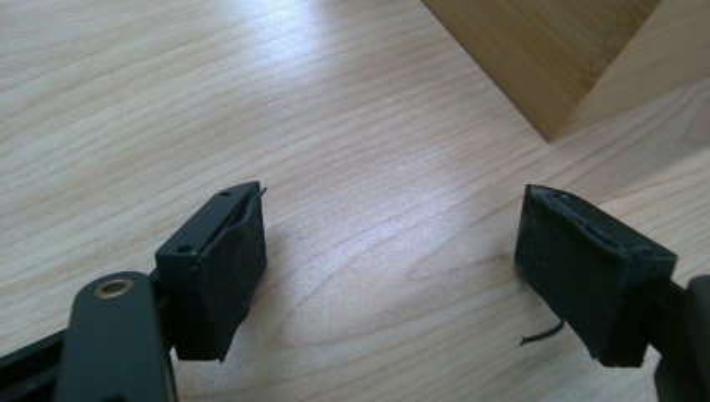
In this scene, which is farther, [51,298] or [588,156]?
[588,156]

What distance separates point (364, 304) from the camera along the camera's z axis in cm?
9.9

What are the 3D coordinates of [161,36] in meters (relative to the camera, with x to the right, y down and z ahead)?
(-0.078, -0.067, 0.146)

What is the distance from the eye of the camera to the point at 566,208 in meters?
0.07

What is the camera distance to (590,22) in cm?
9.6

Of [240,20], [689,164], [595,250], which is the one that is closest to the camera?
[595,250]

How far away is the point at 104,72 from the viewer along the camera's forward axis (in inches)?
5.37

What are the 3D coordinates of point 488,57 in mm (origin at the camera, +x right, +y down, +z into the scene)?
(50, -54, 135)

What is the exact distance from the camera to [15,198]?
113 mm

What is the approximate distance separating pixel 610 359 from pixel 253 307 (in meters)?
0.08

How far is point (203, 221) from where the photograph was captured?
0.07 meters

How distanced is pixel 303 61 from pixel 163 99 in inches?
2.11

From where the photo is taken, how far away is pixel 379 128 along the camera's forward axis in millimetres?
126

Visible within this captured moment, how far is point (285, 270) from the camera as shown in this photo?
103 mm

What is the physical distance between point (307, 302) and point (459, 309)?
0.04 m

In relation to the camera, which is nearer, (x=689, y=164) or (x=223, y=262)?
(x=223, y=262)

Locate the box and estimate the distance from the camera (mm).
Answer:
(543,57), 114 mm

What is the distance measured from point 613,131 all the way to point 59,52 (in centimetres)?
20.9
